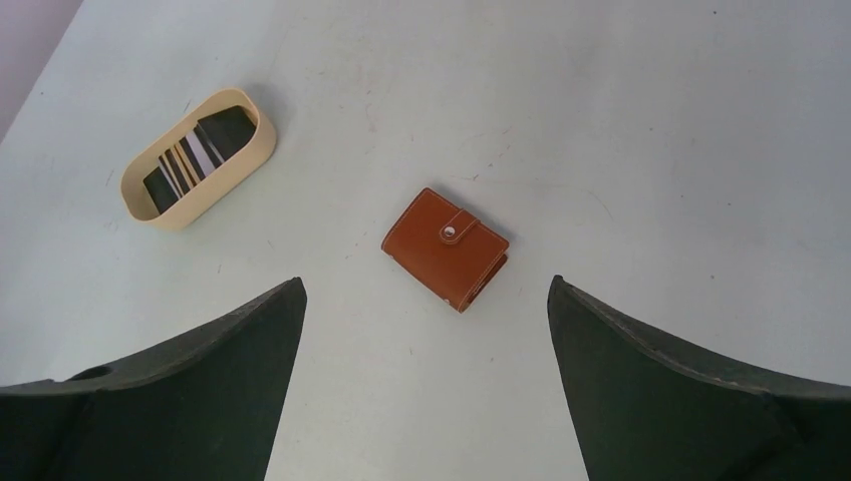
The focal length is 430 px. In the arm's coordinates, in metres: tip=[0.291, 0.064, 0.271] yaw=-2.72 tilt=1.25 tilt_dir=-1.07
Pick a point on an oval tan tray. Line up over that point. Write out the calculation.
Oval tan tray: pixel (238, 167)
Spot straight below the gripper: (496, 355)
Gap right in the image ≈ -0.274 m
Gap up in the image ≈ 0.210 m
Image right, in the arm's axes = (cos(yaw), sin(yaw)) = (cos(-2.72), sin(-2.72)) = (-0.912, -0.409)
Image up, in the arm's axes = (-sin(yaw), cos(yaw)) = (0.409, -0.912)
Move = gap right × image right + gap up × image up = -0.274 × (-0.912, -0.409) + 0.210 × (0.409, -0.912) = (0.336, -0.079) m
Target = tip + move = (0.291, 0.064) + (0.336, -0.079) = (0.627, -0.015) m
Distance to move = √(0.336² + (-0.079)²) = 0.345 m
Lined up before the move (within 0.02 m)? 0.345 ≥ 0.02, so no
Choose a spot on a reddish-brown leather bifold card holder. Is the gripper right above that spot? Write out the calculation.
Reddish-brown leather bifold card holder: pixel (442, 245)
Spot straight below the gripper: (496, 355)
Gap right in the image ≈ -0.044 m
Gap up in the image ≈ 0.101 m
Image right, in the arm's axes = (cos(yaw), sin(yaw)) = (cos(-2.72), sin(-2.72)) = (-0.912, -0.409)
Image up, in the arm's axes = (-sin(yaw), cos(yaw)) = (0.409, -0.912)
Move = gap right × image right + gap up × image up = -0.044 × (-0.912, -0.409) + 0.101 × (0.409, -0.912) = (0.081, -0.074) m
Target = tip + move = (0.291, 0.064) + (0.081, -0.074) = (0.372, -0.010) m
Distance to move = √(0.081² + (-0.074)²) = 0.110 m
Lined up (within 0.02 m)? 0.110 ≥ 0.02, so no
